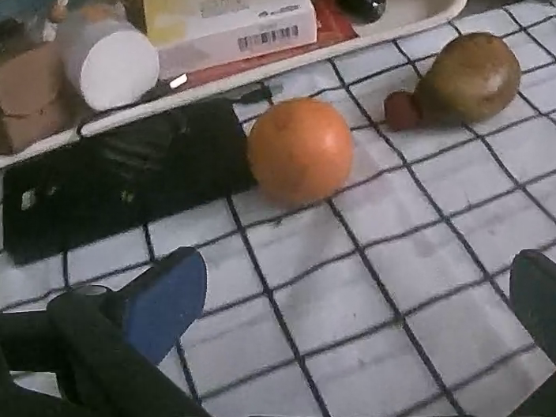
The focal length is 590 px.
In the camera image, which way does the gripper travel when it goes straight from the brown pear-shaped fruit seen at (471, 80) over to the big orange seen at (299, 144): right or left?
Left
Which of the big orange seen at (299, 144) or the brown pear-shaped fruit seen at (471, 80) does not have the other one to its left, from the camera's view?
The big orange
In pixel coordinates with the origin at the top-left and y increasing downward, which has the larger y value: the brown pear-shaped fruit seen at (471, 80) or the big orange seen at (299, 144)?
The big orange
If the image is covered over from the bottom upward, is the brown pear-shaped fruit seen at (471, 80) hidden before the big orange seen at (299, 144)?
No
